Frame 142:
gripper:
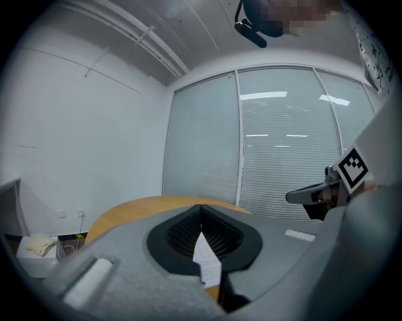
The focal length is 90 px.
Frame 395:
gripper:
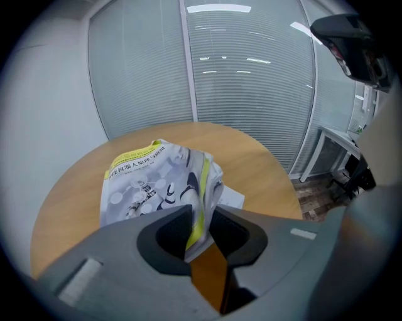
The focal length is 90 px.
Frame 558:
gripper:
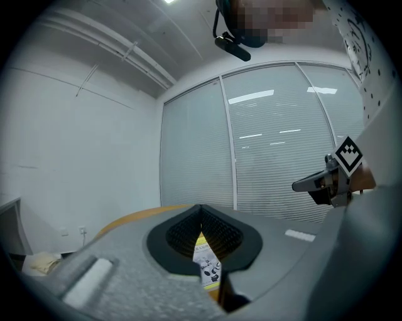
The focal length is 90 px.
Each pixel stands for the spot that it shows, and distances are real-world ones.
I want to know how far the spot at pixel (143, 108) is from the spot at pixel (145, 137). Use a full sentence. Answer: The 3D distance between the spot at pixel (143, 108) and the spot at pixel (145, 137) comes to 0.62m.
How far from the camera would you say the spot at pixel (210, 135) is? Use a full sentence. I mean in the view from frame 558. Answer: The scene depth at the spot at pixel (210, 135) is 1.11m.
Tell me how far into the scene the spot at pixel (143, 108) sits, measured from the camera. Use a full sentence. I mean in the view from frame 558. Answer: The z-distance from the camera to the spot at pixel (143, 108) is 1.57m.
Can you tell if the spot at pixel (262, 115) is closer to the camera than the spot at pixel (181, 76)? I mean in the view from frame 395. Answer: No.
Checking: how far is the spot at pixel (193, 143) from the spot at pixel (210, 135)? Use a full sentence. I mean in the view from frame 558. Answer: The distance from the spot at pixel (193, 143) to the spot at pixel (210, 135) is 0.24m.
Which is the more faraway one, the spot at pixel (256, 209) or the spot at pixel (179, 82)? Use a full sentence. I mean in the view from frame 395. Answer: Of the spot at pixel (256, 209) and the spot at pixel (179, 82), the one farther from the camera is the spot at pixel (179, 82).
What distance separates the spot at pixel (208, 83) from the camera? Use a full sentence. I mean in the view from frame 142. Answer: The spot at pixel (208, 83) sits 1.24m from the camera.
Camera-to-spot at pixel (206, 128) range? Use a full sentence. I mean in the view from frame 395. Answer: The scene depth at the spot at pixel (206, 128) is 0.43m.
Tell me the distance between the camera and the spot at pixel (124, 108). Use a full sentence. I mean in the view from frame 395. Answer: From where the picture was taken, the spot at pixel (124, 108) is about 0.70m away.
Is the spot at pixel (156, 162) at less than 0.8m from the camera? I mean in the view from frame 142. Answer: No.
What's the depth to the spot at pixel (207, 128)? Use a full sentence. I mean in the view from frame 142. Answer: Judging by eye, the spot at pixel (207, 128) is 1.16m from the camera.
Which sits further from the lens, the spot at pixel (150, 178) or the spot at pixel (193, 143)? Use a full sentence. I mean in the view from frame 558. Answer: Given the spot at pixel (193, 143) and the spot at pixel (150, 178), the farther one from the lens is the spot at pixel (150, 178).
